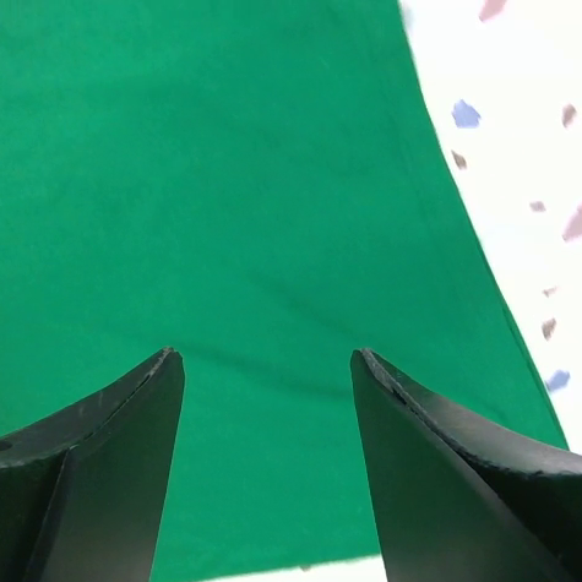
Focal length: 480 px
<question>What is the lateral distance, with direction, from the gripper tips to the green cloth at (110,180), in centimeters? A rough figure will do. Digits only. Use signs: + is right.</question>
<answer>-10</answer>
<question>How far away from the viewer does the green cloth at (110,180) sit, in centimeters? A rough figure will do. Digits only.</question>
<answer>30</answer>
